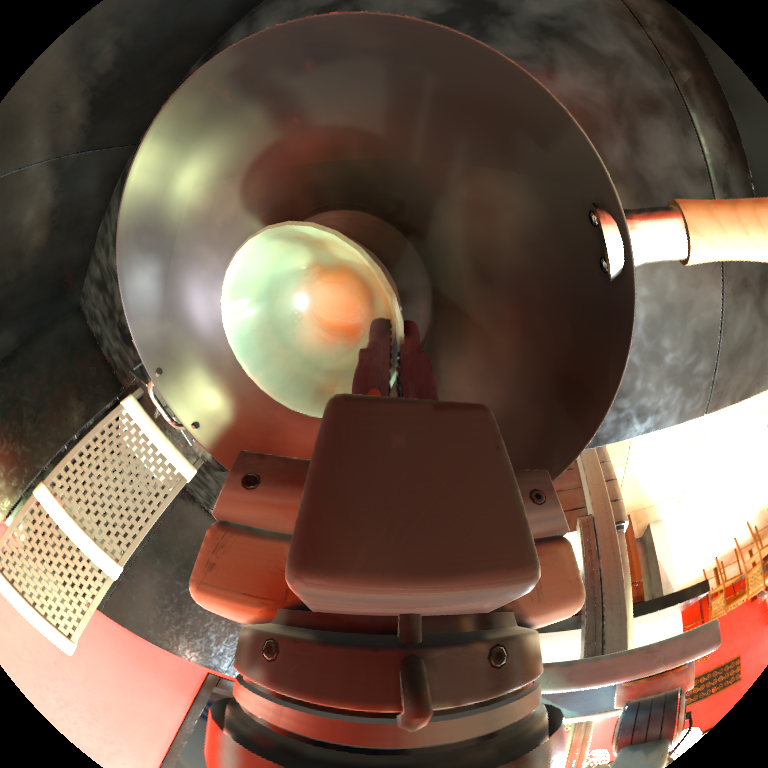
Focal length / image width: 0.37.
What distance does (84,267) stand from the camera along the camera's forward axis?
1.156 feet

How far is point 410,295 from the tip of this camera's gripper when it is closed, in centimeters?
4.0

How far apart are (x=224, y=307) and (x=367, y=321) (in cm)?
9.7

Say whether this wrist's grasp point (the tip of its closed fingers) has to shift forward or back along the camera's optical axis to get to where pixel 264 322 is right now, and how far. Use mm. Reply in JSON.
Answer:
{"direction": "forward", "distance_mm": 23}

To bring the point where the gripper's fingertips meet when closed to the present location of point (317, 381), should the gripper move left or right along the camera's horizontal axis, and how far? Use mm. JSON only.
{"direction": "left", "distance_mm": 53}

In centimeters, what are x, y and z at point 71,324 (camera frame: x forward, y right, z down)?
(44.0, -86.8, -16.5)

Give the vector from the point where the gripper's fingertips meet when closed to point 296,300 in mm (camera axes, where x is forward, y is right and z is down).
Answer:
(30, -69, -30)

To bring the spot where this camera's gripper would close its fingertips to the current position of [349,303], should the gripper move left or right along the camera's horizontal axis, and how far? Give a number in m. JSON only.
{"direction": "left", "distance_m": 0.030}

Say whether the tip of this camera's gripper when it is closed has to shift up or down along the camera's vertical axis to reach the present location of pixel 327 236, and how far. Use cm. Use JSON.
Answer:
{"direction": "up", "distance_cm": 4.1}

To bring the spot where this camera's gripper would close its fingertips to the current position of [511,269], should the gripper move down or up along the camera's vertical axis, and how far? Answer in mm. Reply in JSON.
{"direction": "up", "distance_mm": 28}

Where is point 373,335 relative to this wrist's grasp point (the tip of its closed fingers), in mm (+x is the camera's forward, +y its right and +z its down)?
(-24, -11, 6)

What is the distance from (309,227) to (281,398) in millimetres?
113

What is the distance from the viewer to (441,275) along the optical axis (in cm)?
17.0

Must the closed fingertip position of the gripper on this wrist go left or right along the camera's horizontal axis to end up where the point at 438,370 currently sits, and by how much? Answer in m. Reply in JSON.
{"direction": "right", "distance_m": 0.033}

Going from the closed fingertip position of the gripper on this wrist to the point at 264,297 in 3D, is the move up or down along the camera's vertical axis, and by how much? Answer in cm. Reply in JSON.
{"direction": "up", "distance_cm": 3.0}

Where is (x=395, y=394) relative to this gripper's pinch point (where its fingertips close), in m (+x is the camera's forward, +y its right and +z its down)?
(0.060, 0.003, 0.039)

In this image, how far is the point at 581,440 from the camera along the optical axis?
112 mm

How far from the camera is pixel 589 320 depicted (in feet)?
0.323

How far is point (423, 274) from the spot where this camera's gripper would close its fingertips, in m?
0.048

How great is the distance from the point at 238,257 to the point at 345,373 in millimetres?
106
